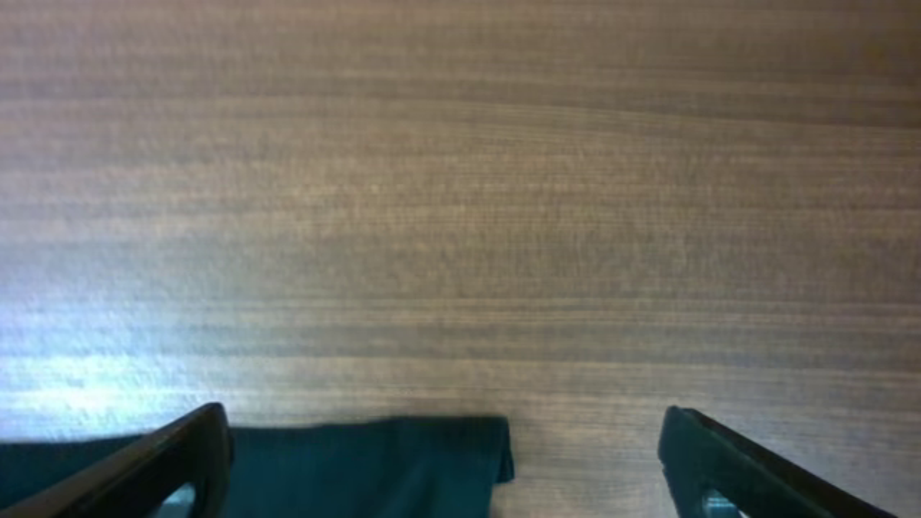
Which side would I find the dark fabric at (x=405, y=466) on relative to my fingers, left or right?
Left.

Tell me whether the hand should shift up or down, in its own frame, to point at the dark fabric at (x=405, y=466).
Down.

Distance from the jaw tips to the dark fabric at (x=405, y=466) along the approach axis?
Roughly 54 mm.

